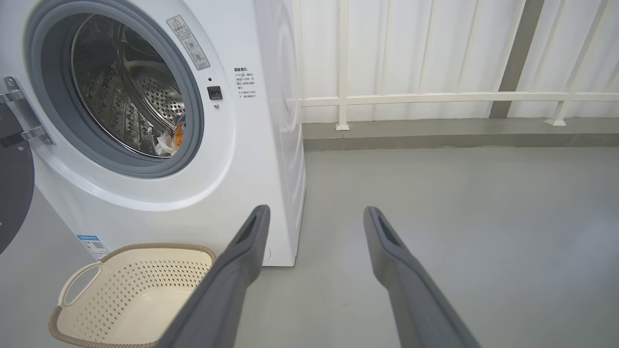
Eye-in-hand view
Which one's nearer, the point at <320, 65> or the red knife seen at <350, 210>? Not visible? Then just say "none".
none

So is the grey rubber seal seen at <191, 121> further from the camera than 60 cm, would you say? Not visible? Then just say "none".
No.

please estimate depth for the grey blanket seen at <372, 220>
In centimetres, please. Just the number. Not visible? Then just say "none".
none

